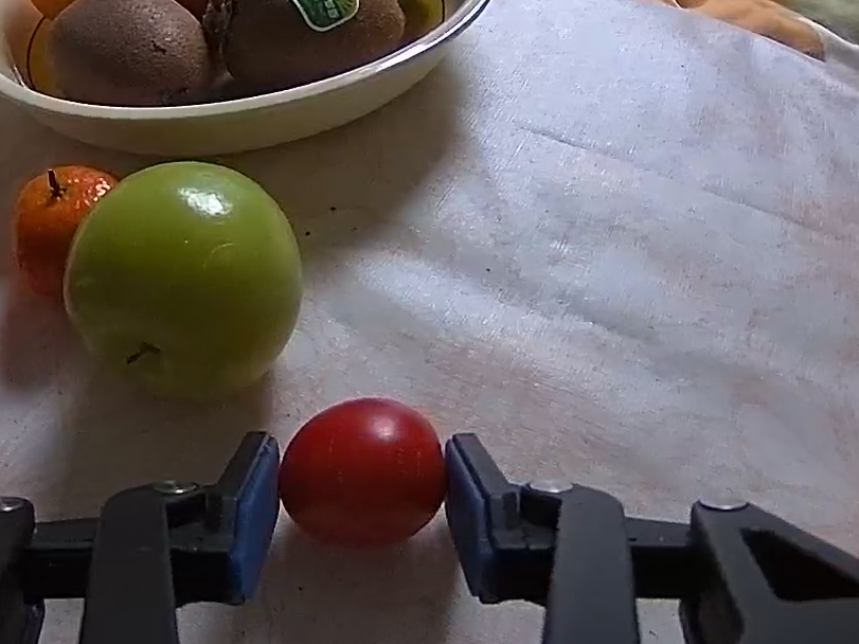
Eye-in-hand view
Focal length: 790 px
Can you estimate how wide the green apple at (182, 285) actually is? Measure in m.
0.053
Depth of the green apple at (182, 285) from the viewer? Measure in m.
0.158
